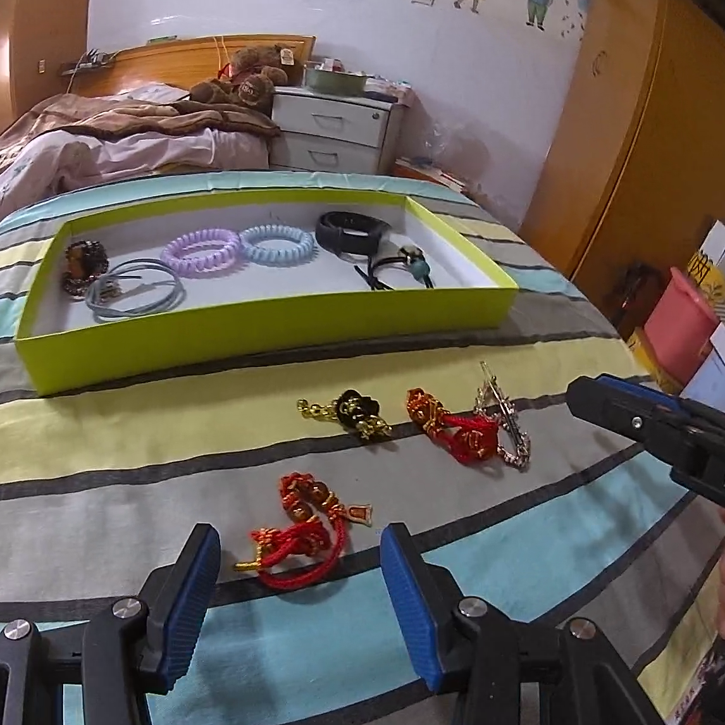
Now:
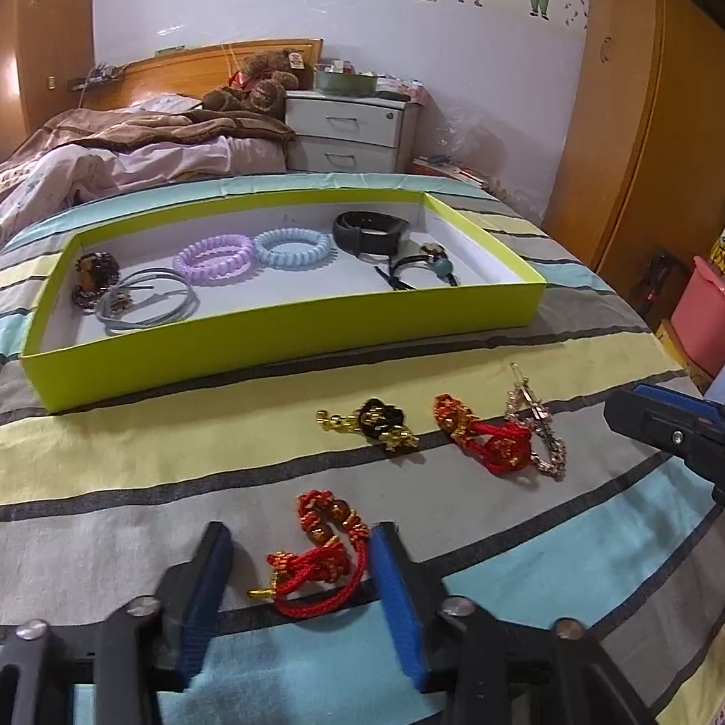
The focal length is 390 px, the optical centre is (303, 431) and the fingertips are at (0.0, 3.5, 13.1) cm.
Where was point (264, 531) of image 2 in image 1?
[248, 509]
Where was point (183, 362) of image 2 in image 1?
[171, 350]
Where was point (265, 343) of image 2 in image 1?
[250, 335]
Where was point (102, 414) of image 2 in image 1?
[93, 398]
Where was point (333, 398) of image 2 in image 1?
[312, 388]
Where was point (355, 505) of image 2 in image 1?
[333, 487]
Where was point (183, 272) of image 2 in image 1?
[171, 263]
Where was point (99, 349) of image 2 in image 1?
[89, 335]
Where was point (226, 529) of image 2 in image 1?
[212, 529]
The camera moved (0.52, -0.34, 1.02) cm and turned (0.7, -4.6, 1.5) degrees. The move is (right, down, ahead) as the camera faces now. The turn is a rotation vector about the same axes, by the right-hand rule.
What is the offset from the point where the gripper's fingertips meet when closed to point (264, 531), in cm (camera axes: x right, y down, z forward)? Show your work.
Match in image 1: (248, 509)
Lens distortion: small
With the camera's turn undone = (248, 509) rotated by (-0.7, 4.6, -1.5) degrees = (282, 514)
Shift in x = 282 − 264 = 18 px
Pixels from centre = 282 − 303 = -21 px
Depth = (focal length × move right − pixels from centre × move ahead) / shift = (390 × 0.52 − (-21) × 1.02) / 18 = (202.8 − (-21.42)) / 18 = 224.22 / 18 = 12.5 cm
Right of the camera = (x − centre x) × depth / focal length = (264 − 303) × 12.5 / 390 = -1.2 cm
Down from the camera = (y − centre y) × depth / focal length = (531 − 431) × 12.5 / 390 = 3.2 cm
From the fingertips = (right, down, depth) − fingertips = (-1.2, 3.2, 12.5) − (0.0, 3.5, 13.1) = (-1.2, -0.3, -0.6) cm
Between the fingers? yes
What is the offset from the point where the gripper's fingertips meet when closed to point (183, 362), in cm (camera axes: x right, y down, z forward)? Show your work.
Match in image 1: (171, 350)
Lens distortion: too large to triangulate
Estimated depth ≈ 15.8 cm
Right of the camera ≈ -5.1 cm
Down from the camera ≈ -2.9 cm
From the fingertips = (right, down, depth) − fingertips = (-5.1, -2.9, 15.8) − (0.0, 3.5, 13.1) = (-5.1, -6.4, 2.7) cm
Between the fingers? no
